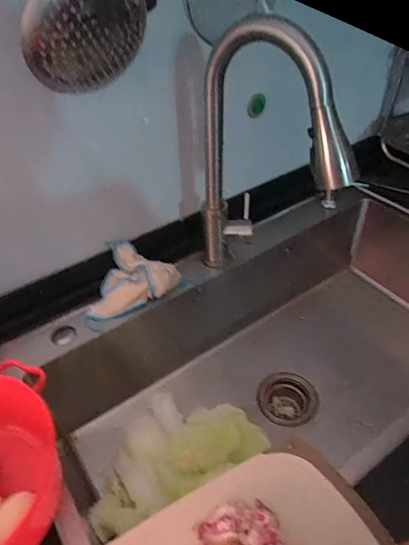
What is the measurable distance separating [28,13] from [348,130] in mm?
794

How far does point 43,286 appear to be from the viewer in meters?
0.65

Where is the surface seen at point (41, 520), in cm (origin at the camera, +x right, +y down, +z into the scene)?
(-16.7, 25.3, 41.8)

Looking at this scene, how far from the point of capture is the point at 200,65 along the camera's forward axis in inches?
22.04

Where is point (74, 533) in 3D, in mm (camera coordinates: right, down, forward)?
(-137, 276, 432)

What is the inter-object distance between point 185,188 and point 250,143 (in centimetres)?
24.4

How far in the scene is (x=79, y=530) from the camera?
1.424ft

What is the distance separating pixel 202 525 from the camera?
1.367ft

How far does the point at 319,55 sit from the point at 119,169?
455mm

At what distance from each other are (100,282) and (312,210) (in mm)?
472

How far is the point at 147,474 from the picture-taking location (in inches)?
22.46

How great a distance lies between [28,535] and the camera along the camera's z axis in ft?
1.33

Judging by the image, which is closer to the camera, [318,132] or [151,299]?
[318,132]

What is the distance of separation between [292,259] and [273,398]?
28.3 centimetres

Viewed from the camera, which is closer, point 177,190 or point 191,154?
point 191,154

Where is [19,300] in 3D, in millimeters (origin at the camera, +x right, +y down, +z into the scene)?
(-287, 44, 634)

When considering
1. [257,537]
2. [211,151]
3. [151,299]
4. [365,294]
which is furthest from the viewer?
[365,294]

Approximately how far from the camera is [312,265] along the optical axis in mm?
888

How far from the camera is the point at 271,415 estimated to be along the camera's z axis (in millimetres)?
731

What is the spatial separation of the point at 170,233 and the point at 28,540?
19.58 inches

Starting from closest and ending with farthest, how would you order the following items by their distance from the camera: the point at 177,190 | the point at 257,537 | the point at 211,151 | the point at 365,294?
the point at 257,537 < the point at 211,151 < the point at 177,190 < the point at 365,294

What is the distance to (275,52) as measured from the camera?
495 millimetres
